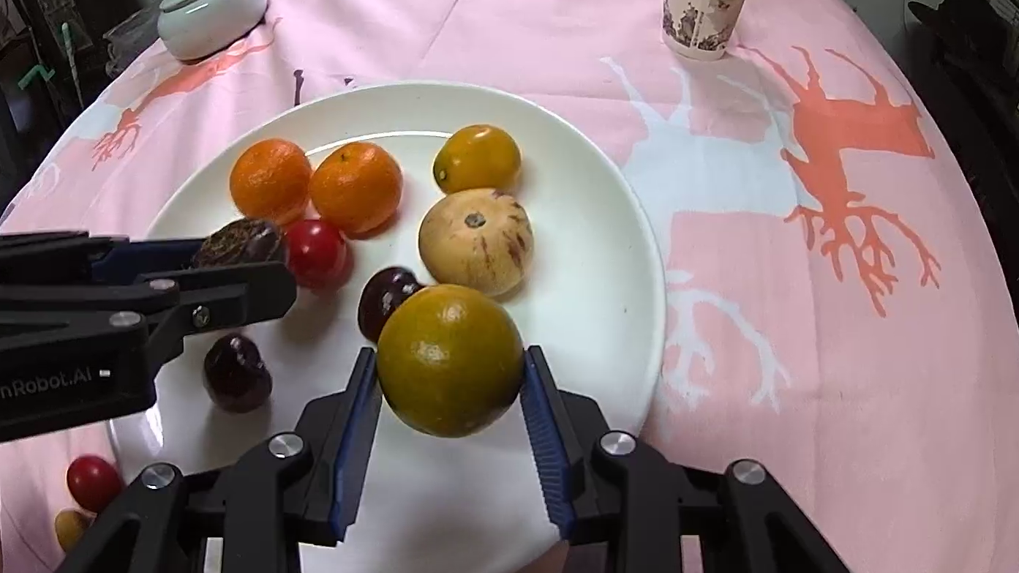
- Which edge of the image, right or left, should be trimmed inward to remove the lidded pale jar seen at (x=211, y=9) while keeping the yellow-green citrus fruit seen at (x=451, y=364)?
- left
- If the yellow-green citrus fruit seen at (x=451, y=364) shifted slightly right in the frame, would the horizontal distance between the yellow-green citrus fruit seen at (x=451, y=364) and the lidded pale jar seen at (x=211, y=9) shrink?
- no
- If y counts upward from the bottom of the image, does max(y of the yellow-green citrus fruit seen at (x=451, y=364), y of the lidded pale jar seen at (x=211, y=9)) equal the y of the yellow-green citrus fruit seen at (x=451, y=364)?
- no
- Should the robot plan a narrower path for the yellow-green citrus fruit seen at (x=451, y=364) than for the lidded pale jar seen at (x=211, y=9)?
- yes
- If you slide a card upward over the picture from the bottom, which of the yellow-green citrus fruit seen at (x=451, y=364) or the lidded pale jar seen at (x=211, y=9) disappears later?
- the lidded pale jar
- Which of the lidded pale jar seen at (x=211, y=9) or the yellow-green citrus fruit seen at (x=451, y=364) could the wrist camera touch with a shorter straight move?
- the yellow-green citrus fruit
